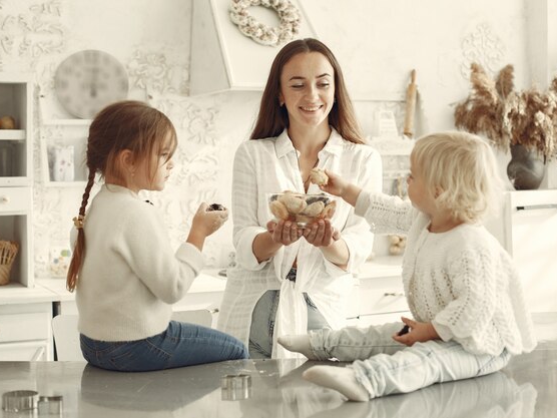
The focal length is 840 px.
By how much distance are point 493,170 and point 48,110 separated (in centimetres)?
276

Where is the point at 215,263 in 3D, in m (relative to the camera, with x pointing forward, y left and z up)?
(4.31, 0.32, -0.28)

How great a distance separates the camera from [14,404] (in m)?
1.48

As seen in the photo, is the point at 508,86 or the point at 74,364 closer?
the point at 74,364

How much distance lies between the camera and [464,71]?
4916 mm

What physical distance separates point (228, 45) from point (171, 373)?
2.45 m

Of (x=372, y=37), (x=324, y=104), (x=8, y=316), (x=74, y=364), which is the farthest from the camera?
(x=372, y=37)

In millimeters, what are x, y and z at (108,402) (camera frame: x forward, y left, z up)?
(1525, 310, -353)

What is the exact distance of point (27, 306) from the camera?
3439 mm

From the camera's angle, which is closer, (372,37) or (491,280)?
(491,280)

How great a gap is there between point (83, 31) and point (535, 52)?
273cm

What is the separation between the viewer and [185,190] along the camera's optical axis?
4.25m

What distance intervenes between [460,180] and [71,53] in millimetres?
2768

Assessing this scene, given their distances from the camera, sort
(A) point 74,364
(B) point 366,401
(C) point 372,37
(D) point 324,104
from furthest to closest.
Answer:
1. (C) point 372,37
2. (D) point 324,104
3. (A) point 74,364
4. (B) point 366,401

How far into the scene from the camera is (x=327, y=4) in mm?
4535

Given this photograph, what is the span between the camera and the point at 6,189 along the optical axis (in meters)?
3.60

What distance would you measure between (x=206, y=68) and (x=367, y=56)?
41.8 inches

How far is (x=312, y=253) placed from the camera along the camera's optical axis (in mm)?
2429

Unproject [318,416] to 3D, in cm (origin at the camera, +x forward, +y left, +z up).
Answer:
(141, -7, -35)

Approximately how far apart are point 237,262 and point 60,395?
3.09 feet

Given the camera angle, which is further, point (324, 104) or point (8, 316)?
point (8, 316)

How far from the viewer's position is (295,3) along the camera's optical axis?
4.07m

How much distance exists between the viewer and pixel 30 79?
362cm
